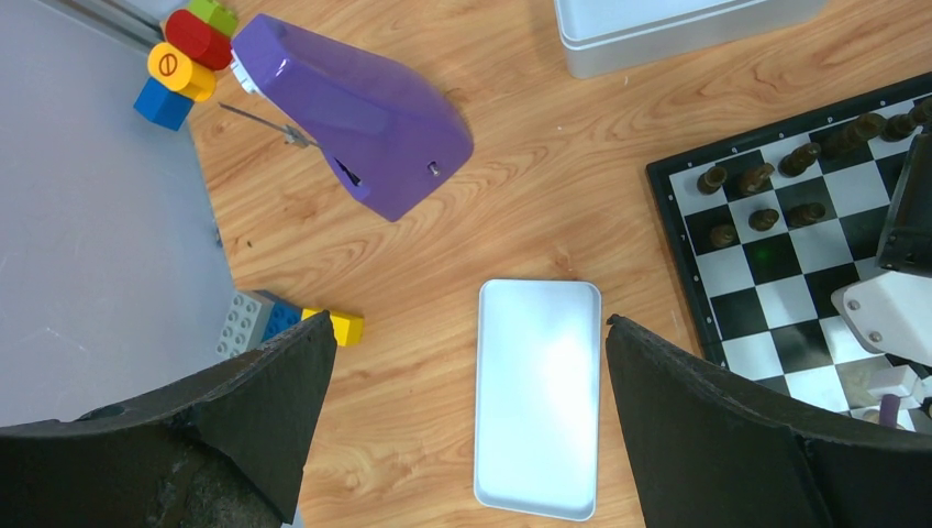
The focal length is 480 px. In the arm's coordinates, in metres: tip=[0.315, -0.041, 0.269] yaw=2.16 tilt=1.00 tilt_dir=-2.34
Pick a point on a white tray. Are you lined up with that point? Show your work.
White tray: at (535, 472)
Spot straight below the gripper: (566, 313)
Error right in the image: about -0.027 m
Error up in the image: about -0.131 m
Image right, in the arm's axes = (cos(yaw), sin(yaw)) = (cos(2.16), sin(2.16)) = (-0.556, 0.831)
Image up, in the arm's axes = (-sin(yaw), cos(yaw)) = (-0.831, -0.556)
Move = error right * image right + error up * image up = -0.027 * (-0.556, 0.831) + (-0.131) * (-0.831, -0.556) = (0.124, 0.050) m
Target = tip + move = (0.315, -0.041) + (0.124, 0.050) = (0.439, 0.009) m
Length of the move = sqrt(0.124^2 + 0.050^2) = 0.134 m
Lined up (within 0.02 m)? 0.134 >= 0.02, so no
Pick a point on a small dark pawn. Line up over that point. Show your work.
Small dark pawn: at (807, 213)
Spot straight below the gripper: (566, 313)
Error right in the image: about 0.163 m
Error up in the image: about 0.068 m
Image right, in the arm's axes = (cos(yaw), sin(yaw)) = (cos(2.16), sin(2.16)) = (-0.556, 0.831)
Image up, in the arm's axes = (-sin(yaw), cos(yaw)) = (-0.831, -0.556)
Move = error right * image right + error up * image up = 0.163 * (-0.556, 0.831) + 0.068 * (-0.831, -0.556) = (-0.147, 0.098) m
Target = tip + move = (0.315, -0.041) + (-0.147, 0.098) = (0.168, 0.057) m
Length of the move = sqrt((-0.147)^2 + 0.098^2) = 0.177 m
Lined up before the move (within 0.02 m)? 0.177 >= 0.02, so no
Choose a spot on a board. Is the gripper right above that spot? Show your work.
Board: at (762, 283)
Spot straight below the gripper: (566, 313)
Error right in the image: about 0.141 m
Error up in the image: about 0.024 m
Image right, in the arm's axes = (cos(yaw), sin(yaw)) = (cos(2.16), sin(2.16)) = (-0.556, 0.831)
Image up, in the arm's axes = (-sin(yaw), cos(yaw)) = (-0.831, -0.556)
Move = error right * image right + error up * image up = 0.141 * (-0.556, 0.831) + 0.024 * (-0.831, -0.556) = (-0.098, 0.104) m
Target = tip + move = (0.315, -0.041) + (-0.098, 0.104) = (0.217, 0.063) m
Length of the move = sqrt((-0.098)^2 + 0.104^2) = 0.143 m
Lined up (within 0.02 m)? 0.143 >= 0.02, so no
